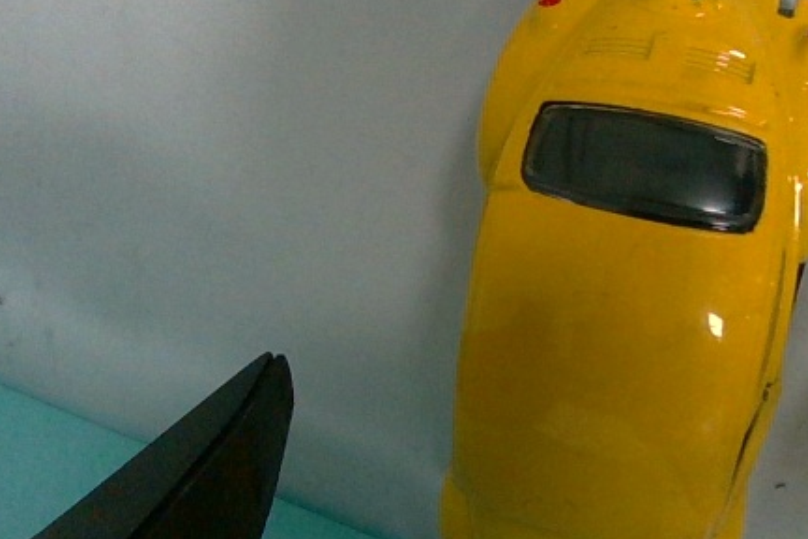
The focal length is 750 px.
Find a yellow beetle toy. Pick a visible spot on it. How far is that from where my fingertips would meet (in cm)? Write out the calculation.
Where the fingertips would meet: at (577, 359), depth ≈ 10.2 cm
Yellow beetle toy: at (653, 302), depth ≈ 7.9 cm
Forward = object depth - fingertip depth = 7.9 - 10.2 = -2.3 cm
Right of the fingertips ≈ 0.6 cm
Down from the fingertips ≈ -1.1 cm
Distance = √(forward² + right² + down²) = √((-2.3)² + 0.6² + (-1.1)²) = 2.6 cm
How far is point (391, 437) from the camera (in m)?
0.143
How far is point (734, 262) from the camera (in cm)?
7.8
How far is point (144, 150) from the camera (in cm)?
14.3
